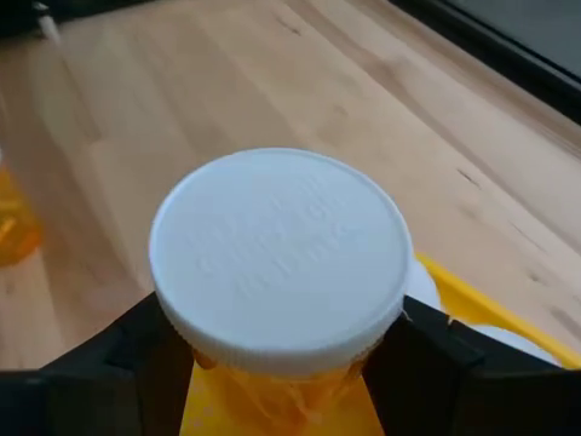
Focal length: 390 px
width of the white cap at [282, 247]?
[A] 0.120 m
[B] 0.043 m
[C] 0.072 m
[B]
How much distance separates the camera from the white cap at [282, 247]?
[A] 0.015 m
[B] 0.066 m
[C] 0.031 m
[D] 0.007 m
[B]
